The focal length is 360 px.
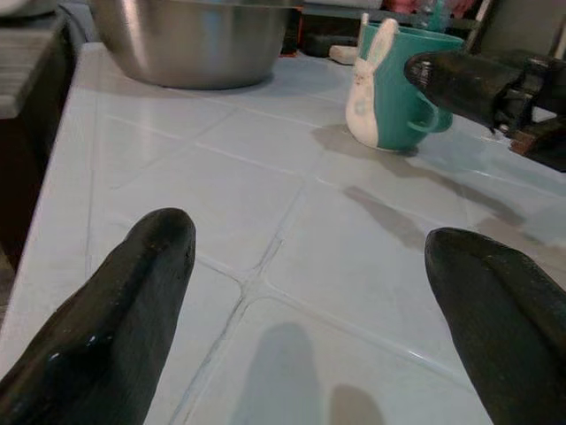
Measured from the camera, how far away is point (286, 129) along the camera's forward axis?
342 millimetres

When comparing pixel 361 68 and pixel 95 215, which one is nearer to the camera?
pixel 95 215

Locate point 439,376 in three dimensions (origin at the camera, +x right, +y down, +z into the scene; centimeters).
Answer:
(6.0, 6.4, 14.0)

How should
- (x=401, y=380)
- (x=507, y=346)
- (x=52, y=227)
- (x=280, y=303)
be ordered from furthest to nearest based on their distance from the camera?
(x=52, y=227)
(x=280, y=303)
(x=401, y=380)
(x=507, y=346)

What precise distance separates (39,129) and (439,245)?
0.442 metres

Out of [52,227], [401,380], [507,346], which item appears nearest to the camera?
[507,346]

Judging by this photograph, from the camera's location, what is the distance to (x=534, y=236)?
0.230m

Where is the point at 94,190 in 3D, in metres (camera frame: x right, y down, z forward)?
(-0.119, -0.013, 0.222)

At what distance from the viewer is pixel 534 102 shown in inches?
7.08

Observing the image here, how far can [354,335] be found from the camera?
152mm

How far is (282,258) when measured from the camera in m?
0.187

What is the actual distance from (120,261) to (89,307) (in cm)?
1.2

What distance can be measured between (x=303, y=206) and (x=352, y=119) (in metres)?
0.137

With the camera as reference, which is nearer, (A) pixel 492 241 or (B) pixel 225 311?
(A) pixel 492 241

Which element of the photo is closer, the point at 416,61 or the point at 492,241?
the point at 492,241

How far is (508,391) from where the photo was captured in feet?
0.223

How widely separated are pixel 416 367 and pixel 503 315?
8.5 centimetres

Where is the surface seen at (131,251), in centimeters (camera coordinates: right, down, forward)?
(-3.2, 0.8, 7.4)

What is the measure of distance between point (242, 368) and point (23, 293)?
10.0cm

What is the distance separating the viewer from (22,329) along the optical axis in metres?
0.137

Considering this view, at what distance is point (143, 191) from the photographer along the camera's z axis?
0.743ft

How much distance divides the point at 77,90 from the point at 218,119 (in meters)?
0.168

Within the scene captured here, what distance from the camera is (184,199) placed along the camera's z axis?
223mm
